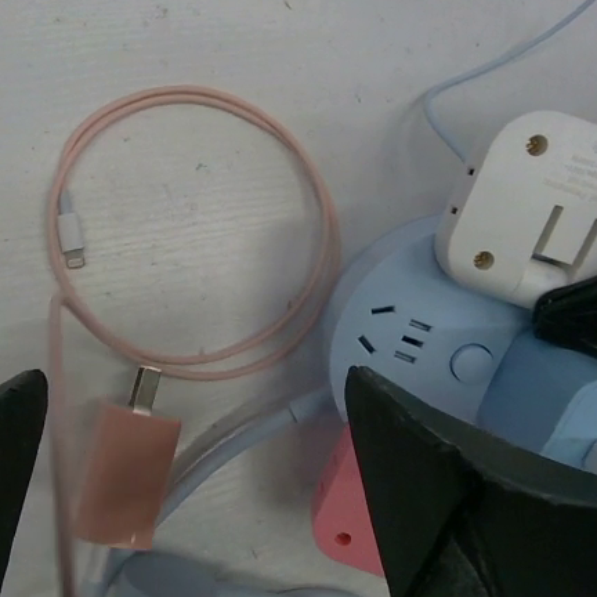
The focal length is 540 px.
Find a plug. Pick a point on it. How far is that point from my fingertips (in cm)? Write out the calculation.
Where the fingertips would meet: at (197, 377), depth ≈ 14.8 cm
Plug: at (550, 207), depth ≈ 15.9 cm
Ahead = object depth − fingertip depth = 15.9 − 14.8 = 1.1 cm
Right of the fingertips ≈ 10.4 cm
Down from the fingertips ≈ -4.8 cm
Total distance = √(ahead² + right² + down²) = √(1.1² + 10.4² + (-4.8)²) = 11.5 cm
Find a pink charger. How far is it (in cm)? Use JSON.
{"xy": [129, 470], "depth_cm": 17.1}
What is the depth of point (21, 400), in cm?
12.8
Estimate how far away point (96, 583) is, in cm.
20.5
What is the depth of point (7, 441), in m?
0.12
